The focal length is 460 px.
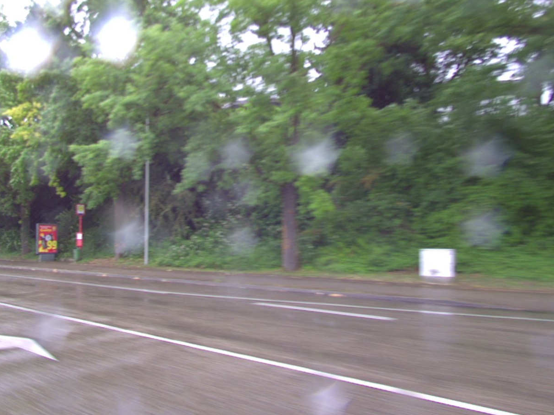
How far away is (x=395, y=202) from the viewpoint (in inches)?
677

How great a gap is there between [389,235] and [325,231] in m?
2.44

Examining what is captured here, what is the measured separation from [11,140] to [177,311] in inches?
512

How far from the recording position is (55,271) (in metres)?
21.2

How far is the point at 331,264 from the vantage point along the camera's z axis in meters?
17.4

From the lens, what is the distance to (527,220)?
53.9 feet

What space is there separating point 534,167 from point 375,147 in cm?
564

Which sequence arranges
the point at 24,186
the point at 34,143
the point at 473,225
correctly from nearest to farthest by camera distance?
the point at 473,225
the point at 34,143
the point at 24,186

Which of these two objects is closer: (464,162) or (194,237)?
(464,162)

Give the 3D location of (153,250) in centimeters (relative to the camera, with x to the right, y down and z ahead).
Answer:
(-637, 215, 2324)

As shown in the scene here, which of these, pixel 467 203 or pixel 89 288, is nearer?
pixel 89 288

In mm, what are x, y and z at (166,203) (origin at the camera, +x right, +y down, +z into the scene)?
(-6042, -210, 24667)

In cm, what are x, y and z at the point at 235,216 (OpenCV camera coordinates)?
(-218, 48, 2377)

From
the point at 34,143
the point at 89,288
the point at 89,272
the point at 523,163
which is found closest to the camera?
the point at 89,288

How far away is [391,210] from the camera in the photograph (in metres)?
17.1

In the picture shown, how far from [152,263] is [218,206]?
539cm

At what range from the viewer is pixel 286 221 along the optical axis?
2155cm

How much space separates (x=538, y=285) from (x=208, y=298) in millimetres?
8742

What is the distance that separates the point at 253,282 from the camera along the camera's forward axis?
49.3ft

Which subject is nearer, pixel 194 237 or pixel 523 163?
pixel 523 163

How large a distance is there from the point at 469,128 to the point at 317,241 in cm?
749

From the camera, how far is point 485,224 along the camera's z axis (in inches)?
634

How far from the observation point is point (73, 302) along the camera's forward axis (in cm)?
991
